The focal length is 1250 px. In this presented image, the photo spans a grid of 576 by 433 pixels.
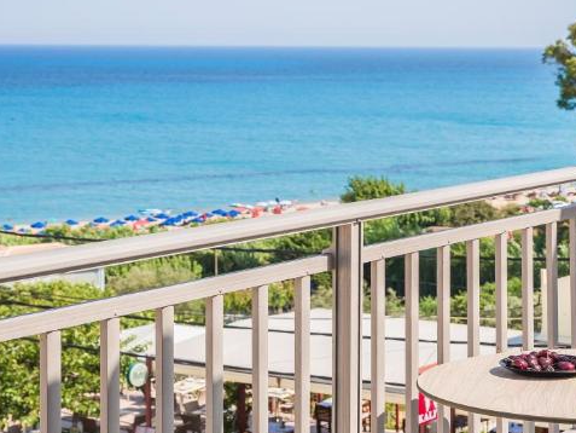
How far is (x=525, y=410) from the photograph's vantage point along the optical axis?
1911mm

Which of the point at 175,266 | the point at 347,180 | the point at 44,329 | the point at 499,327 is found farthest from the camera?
the point at 347,180

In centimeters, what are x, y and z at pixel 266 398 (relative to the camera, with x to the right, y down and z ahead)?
(-4, 31, 211)

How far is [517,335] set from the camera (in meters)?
23.8

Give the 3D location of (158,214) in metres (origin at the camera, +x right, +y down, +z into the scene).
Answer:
(-4.44, -0.06, 43.15)

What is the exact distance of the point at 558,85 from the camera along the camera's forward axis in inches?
1487

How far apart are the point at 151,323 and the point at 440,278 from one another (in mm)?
22972

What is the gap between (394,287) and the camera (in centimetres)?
3309

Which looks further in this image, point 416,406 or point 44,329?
point 416,406

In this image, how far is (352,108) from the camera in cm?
5024

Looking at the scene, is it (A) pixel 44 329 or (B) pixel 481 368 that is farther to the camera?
(B) pixel 481 368

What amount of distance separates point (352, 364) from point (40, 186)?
43518 mm

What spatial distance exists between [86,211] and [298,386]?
41.8 metres

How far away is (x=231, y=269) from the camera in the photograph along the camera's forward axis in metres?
32.2

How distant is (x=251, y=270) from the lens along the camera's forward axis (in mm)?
1976

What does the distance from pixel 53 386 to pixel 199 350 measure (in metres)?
14.2

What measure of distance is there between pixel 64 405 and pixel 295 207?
19162 millimetres

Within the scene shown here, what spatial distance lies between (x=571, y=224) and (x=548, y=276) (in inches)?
5.4

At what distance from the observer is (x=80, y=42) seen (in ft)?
154

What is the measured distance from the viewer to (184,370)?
13.1 m

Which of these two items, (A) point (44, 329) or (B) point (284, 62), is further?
(B) point (284, 62)

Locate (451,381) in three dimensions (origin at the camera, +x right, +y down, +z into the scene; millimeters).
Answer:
(281, 284, 2132)

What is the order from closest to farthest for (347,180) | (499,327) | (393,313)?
(499,327) → (393,313) → (347,180)
